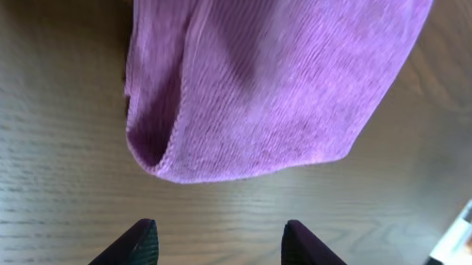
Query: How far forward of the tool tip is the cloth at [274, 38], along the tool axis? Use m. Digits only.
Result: 0.055
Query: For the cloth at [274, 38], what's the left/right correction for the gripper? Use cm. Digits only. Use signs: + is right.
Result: 2.4
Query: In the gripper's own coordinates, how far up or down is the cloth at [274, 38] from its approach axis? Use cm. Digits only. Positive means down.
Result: -5.0
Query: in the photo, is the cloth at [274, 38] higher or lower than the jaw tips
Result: higher
